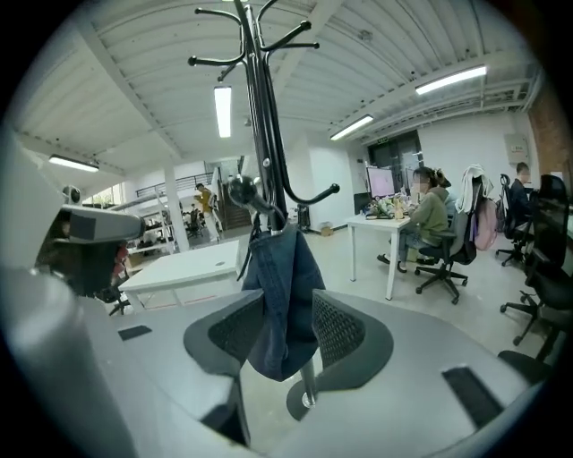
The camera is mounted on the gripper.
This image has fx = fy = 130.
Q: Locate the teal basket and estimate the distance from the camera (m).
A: Not in this picture
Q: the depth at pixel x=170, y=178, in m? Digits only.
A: 2.91
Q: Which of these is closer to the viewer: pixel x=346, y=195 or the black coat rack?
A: black coat rack
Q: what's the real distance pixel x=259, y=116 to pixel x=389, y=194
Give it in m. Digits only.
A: 1.91
